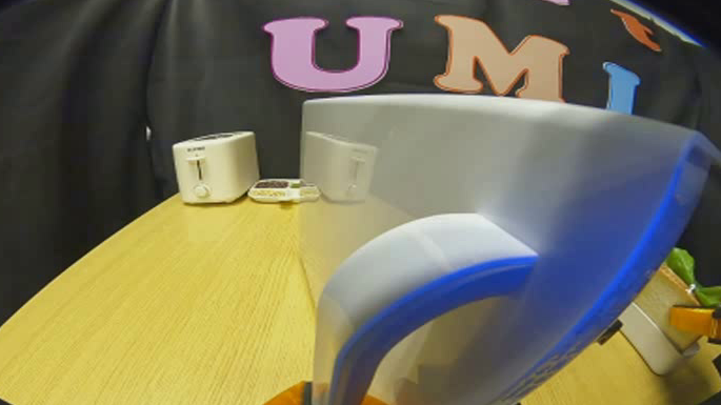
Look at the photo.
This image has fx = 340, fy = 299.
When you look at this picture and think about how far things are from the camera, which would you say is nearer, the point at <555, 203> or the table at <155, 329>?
The point at <555, 203>.

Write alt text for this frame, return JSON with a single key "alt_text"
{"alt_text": "Close view of a translucent white object with a blue rim and handle on a wooden table, with a toaster and colorful letters on a dark curtain behind."}

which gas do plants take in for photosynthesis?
Carbon dioxide

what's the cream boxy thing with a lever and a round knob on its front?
It's a toaster.

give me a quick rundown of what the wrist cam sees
A large translucent white object with a blue edge and a curved handle fills much of the view, close to the camera over a light wood surface. Further back there's a cream appliance with a lever and knob, next to a small container. Dark fabric hangs behind it all, with colorful cutout letters on it.

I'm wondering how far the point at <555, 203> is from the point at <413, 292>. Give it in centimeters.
Approx. 4.1 cm.

